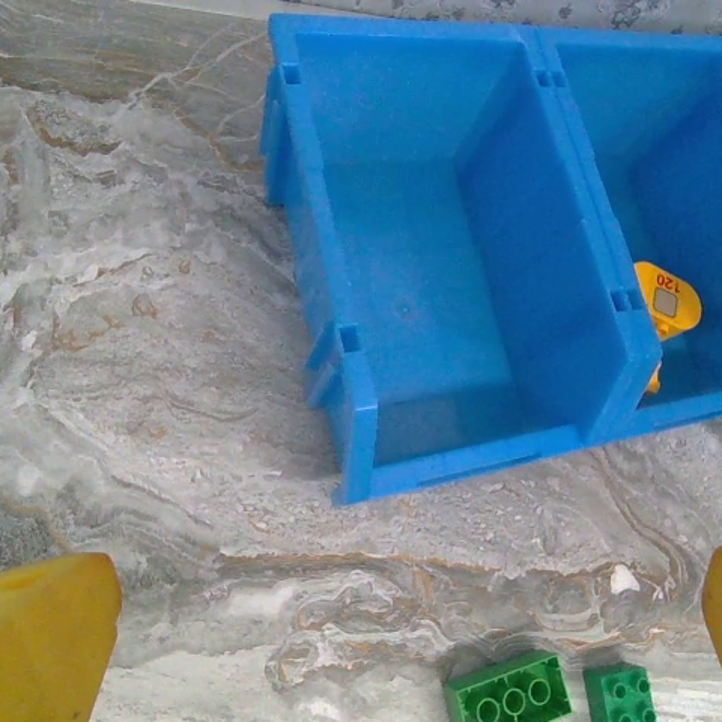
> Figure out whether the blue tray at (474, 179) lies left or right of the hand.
Right, judging by the image.
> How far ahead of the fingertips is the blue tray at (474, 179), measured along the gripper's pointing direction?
About 14.1 inches along the axis.
